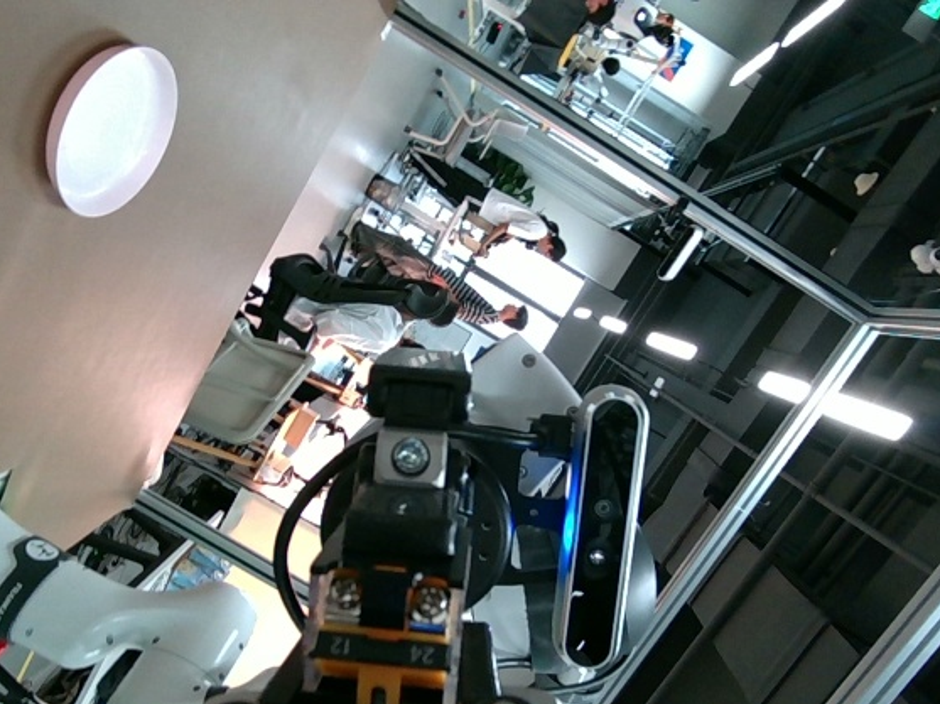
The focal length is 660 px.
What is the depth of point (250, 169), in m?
1.089
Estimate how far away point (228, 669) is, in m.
0.804
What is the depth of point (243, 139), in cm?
100.1
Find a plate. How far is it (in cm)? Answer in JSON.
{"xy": [113, 119], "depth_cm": 67.7}
